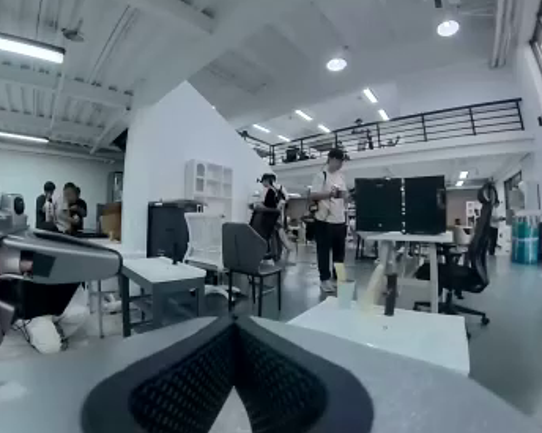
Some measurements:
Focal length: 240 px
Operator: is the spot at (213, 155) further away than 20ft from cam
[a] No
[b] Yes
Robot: [a]
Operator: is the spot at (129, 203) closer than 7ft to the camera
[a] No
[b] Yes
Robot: [a]
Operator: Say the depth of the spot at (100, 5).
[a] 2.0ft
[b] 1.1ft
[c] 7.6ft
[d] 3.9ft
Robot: [d]
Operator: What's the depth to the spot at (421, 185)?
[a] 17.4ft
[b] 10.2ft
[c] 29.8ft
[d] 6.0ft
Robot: [d]
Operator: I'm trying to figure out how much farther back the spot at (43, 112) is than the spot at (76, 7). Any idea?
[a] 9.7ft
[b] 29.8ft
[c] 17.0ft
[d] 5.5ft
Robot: [d]
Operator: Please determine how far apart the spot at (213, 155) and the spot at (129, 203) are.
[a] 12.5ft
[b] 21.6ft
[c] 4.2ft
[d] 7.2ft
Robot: [d]
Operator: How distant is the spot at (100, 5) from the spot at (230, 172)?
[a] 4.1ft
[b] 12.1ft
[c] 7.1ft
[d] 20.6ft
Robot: [b]
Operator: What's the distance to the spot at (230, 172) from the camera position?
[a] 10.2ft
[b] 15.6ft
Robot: [b]
